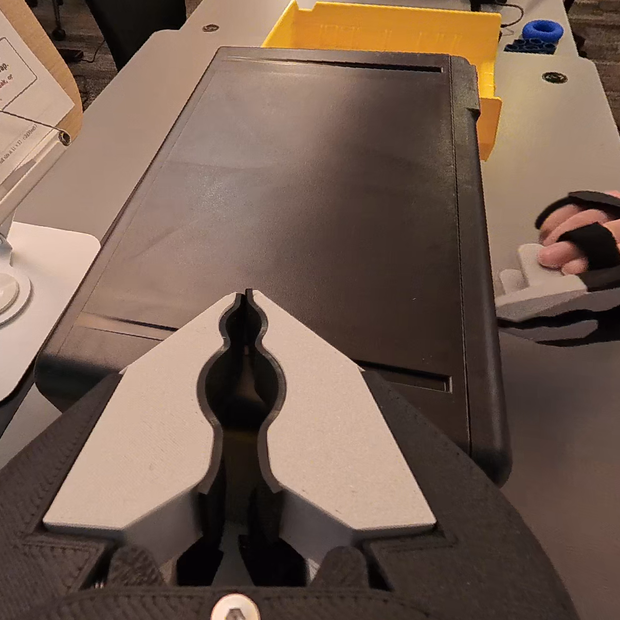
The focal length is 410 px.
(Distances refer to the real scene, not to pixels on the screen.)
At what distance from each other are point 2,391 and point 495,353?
0.39 meters

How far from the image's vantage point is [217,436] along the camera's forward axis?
3.02 inches

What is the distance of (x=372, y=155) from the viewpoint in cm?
21.5

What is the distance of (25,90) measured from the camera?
32.0 centimetres

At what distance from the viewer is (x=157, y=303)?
151 millimetres

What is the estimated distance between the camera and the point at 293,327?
11.2 centimetres

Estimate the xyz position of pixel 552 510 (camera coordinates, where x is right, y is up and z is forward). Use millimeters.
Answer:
(174, -150, 329)

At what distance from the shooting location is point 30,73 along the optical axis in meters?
0.33

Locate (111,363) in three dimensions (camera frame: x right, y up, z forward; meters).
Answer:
(-0.070, -0.019, 0.134)

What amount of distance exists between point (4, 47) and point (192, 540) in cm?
41.0

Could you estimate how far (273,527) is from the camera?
0.241ft

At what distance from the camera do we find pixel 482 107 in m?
0.49

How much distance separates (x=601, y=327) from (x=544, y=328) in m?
0.05

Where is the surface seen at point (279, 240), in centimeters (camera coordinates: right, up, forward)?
(-1.5, 2.8, 17.5)

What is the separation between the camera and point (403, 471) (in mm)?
75
